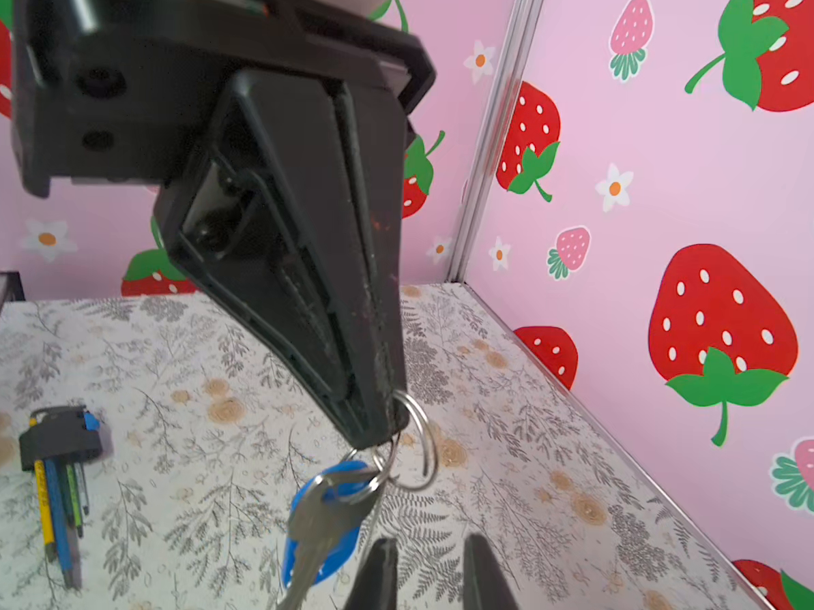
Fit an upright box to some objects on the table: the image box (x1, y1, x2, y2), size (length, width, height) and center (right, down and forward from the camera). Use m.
1. black pen holder: [19, 406, 103, 471], [0.066, 0.056, 0.026], [-0.327, 0.121, 0.457] m

